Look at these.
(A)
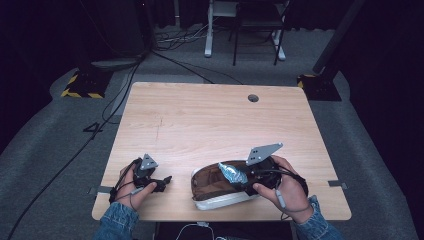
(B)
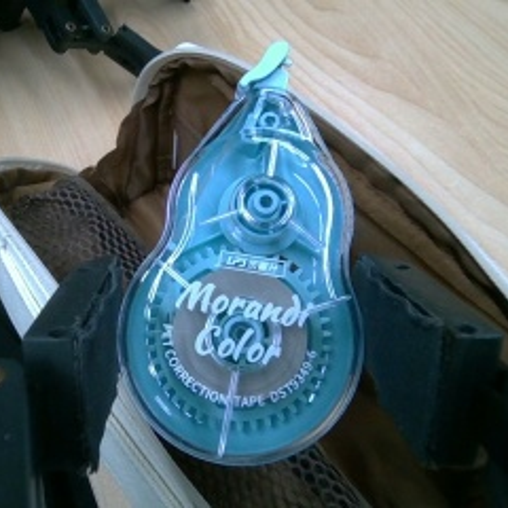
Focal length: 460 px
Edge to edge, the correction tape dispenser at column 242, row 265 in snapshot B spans 38 millimeters.
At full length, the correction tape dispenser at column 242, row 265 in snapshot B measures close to 64 millimeters.
